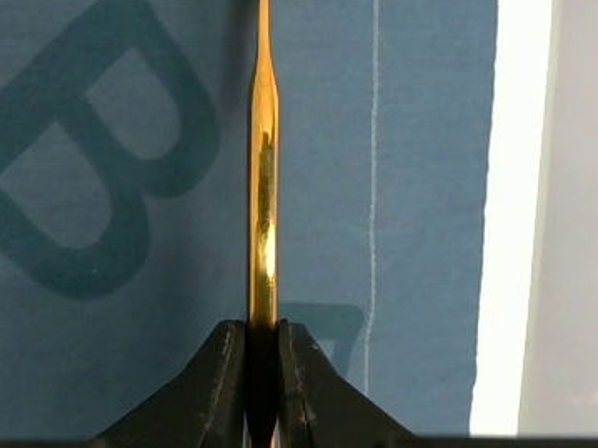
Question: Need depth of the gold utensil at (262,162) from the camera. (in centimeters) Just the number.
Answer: 13

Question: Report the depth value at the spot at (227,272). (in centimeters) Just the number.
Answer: 16

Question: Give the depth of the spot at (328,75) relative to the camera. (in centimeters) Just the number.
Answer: 17

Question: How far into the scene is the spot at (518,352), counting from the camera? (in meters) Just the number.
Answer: 0.26

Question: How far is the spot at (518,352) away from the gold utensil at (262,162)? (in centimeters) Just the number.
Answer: 17

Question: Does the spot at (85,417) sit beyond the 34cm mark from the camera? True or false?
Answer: False

